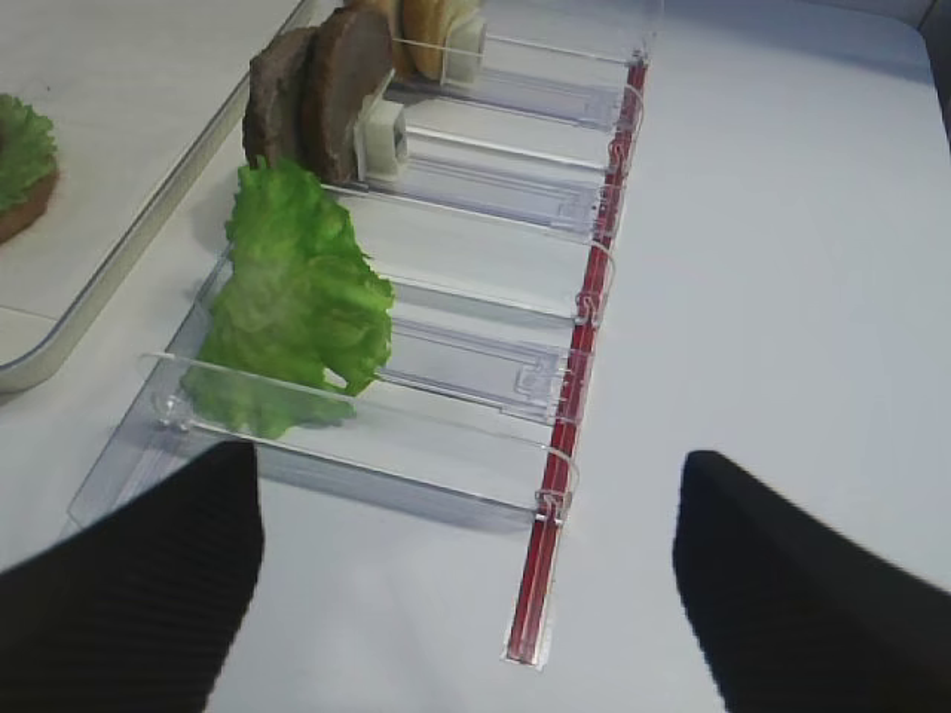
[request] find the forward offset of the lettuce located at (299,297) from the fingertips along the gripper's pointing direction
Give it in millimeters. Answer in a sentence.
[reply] The approach depth from the fingertips to the lettuce located at (299,297) is about 168 mm.
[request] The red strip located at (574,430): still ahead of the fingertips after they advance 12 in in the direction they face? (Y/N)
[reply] N
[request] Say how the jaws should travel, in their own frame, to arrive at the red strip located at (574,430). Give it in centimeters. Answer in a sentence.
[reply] Shift 4.4 cm to the right, 9.2 cm down and 18.2 cm forward.
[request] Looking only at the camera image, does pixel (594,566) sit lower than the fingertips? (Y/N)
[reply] Y.
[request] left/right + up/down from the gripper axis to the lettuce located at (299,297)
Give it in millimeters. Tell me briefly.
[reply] Move 70 mm to the left and 24 mm down.
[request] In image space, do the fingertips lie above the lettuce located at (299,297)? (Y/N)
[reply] N.
